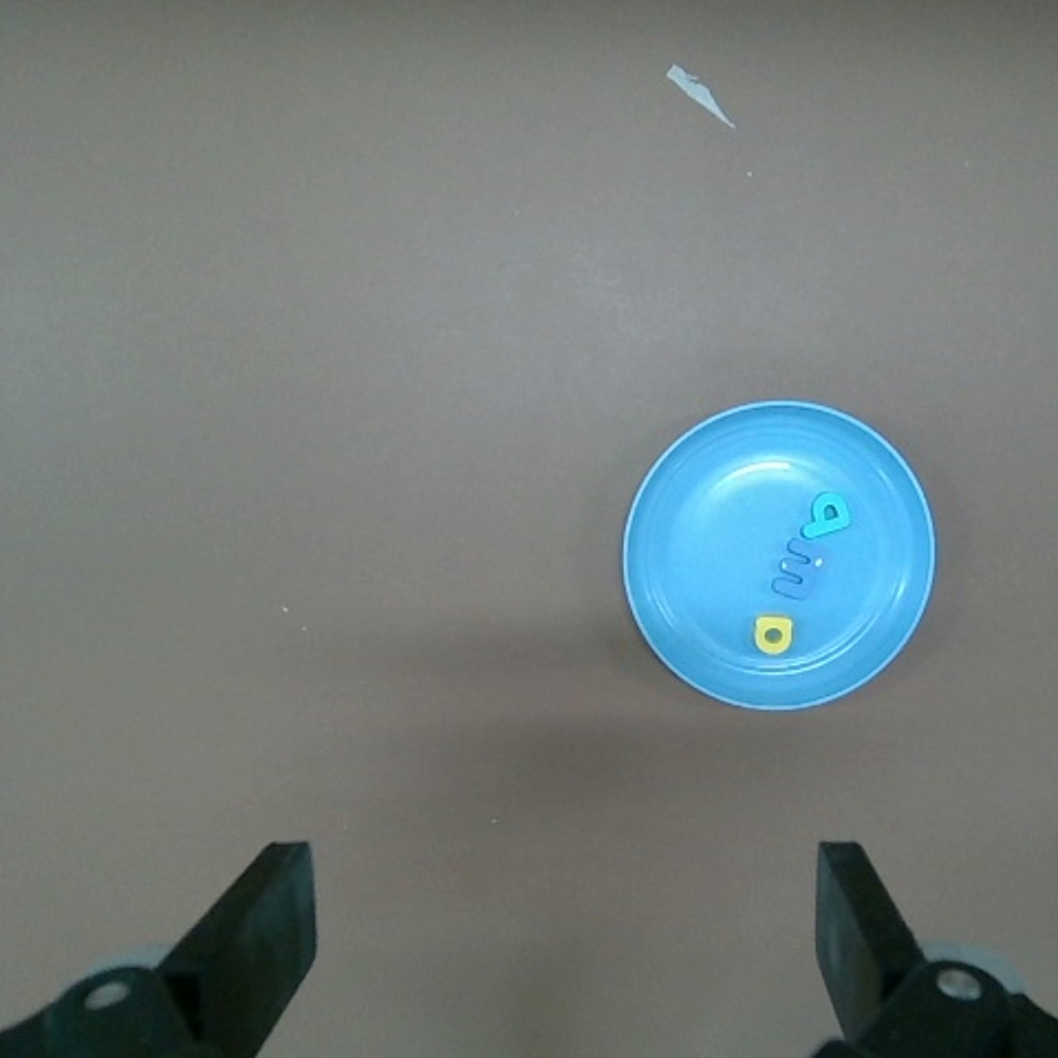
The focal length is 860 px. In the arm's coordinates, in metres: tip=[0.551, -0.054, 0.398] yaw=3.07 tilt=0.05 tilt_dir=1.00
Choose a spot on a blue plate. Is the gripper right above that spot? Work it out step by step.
Blue plate: at (702, 488)
Spot straight below the gripper: (622, 549)
Gap right in the picture ≈ 0.052 m
Gap up in the picture ≈ 0.040 m
Picture right, in the arm's axes = (cos(yaw), sin(yaw)) = (cos(3.07), sin(3.07)) = (-0.997, 0.072)
Picture up, in the arm's axes = (-sin(yaw), cos(yaw)) = (-0.072, -0.997)
Move = gap right · picture right + gap up · picture up = 0.052 · (-0.997, 0.072) + 0.040 · (-0.072, -0.997) = (-0.055, -0.036) m
Target = tip + move = (0.551, -0.054) + (-0.055, -0.036) = (0.496, -0.090) m
Length of the move = √((-0.055)² + (-0.036)²) = 0.066 m
Lined up (within 0.02 m)? 0.066 ≥ 0.02, so no
